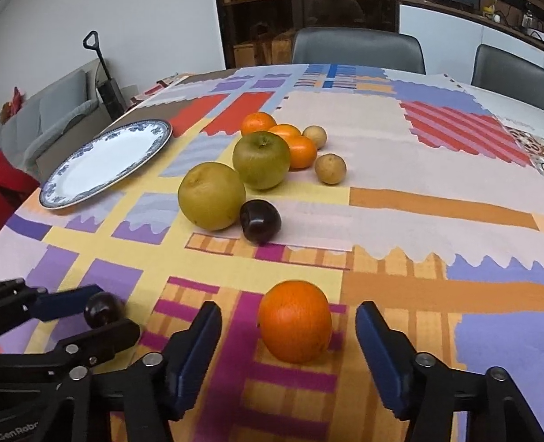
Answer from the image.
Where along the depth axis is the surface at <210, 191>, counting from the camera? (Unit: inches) 7.0 in
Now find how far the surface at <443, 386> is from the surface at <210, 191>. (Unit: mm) 165 mm
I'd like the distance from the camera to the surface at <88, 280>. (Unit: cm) 18.3 cm
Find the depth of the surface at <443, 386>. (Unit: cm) 5.5 cm
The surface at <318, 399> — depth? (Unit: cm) 11.1 cm
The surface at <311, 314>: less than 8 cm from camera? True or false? false
